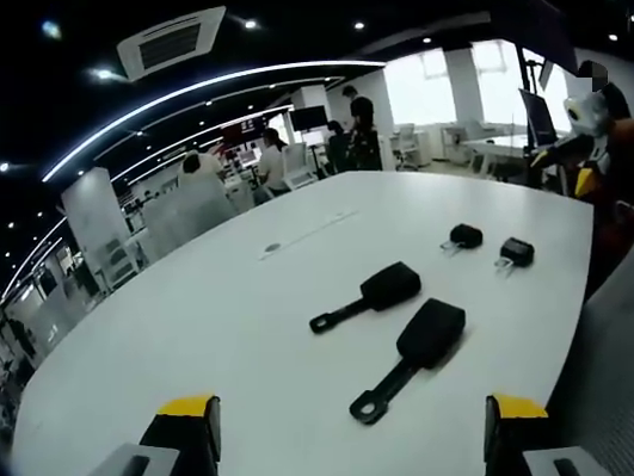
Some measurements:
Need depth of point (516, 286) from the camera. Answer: Maybe 0.261 meters.
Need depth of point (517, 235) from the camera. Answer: Maybe 0.364 meters.
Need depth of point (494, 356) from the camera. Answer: Maybe 0.190 meters.
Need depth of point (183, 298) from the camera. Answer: Maybe 0.514 meters.
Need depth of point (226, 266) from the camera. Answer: Maybe 0.594 meters.
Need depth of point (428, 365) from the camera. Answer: Maybe 0.205 meters.
